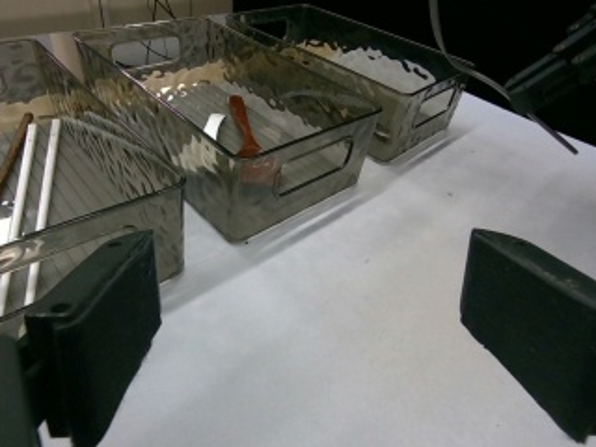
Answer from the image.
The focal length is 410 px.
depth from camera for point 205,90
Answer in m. Looks like 0.482 m.
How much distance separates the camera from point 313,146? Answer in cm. Depth: 29.3 cm.
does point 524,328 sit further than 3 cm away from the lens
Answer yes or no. yes
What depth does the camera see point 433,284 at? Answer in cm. Close to 30.4 cm.
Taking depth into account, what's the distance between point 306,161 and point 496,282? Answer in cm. About 32.2 cm apart.
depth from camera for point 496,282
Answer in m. Somewhere near 0.085 m.
